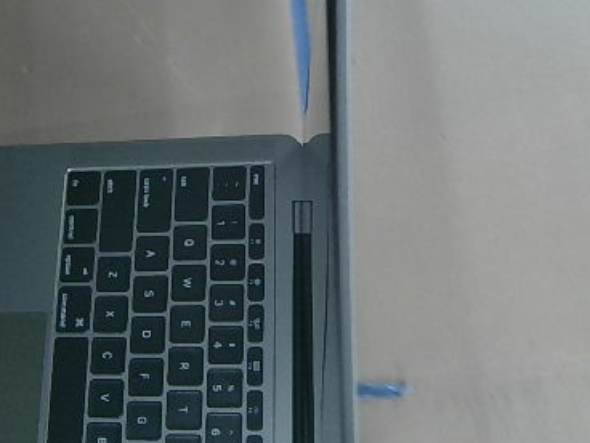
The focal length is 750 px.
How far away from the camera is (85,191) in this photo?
37.8cm

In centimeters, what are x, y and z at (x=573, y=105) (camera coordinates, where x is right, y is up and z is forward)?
(17.8, 7.4, 47.3)

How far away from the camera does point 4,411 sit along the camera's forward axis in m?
0.36

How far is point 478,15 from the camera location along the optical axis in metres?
0.47

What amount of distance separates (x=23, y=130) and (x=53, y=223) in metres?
0.07

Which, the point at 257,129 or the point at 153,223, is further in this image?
the point at 257,129

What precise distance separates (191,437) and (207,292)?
6.7 centimetres

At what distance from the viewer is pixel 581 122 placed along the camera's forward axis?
0.47 m

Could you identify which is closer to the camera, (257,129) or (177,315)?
(177,315)

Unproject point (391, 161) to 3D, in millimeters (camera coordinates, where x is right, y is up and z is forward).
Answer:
(58, 36, 445)

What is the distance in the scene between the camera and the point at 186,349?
361 millimetres

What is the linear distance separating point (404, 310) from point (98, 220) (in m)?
0.18

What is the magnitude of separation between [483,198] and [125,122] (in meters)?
0.22

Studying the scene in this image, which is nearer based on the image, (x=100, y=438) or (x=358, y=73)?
(x=100, y=438)

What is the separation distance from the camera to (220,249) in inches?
14.51

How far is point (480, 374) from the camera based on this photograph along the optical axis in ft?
1.41

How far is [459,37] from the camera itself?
1.539 ft

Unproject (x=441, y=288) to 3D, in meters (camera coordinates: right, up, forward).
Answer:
(0.085, -0.038, 0.436)

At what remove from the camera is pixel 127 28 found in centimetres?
43.0

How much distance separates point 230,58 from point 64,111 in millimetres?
100

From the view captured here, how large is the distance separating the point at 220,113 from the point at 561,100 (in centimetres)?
21.8
